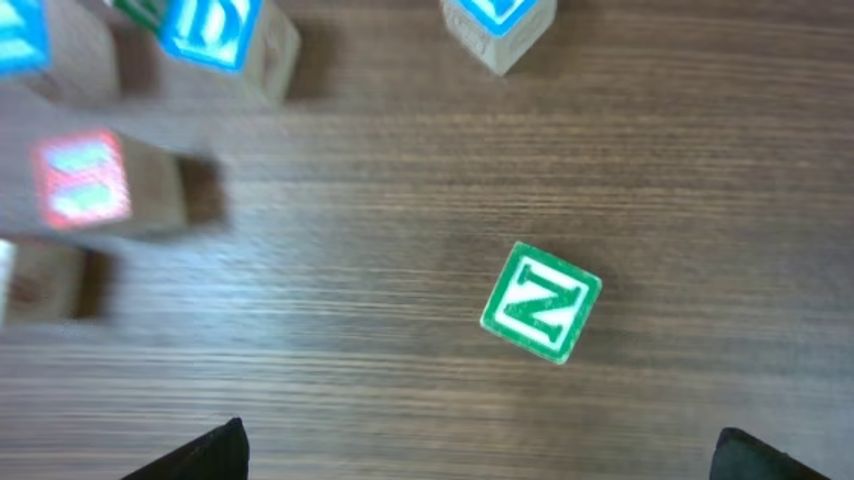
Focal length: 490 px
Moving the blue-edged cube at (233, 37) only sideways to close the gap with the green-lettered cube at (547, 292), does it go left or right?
right
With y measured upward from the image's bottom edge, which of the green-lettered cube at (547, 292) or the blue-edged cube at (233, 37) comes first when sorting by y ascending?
the green-lettered cube
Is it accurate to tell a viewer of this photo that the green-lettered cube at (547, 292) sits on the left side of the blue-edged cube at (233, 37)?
no
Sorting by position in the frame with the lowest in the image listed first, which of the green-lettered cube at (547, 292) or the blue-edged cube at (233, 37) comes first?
the green-lettered cube
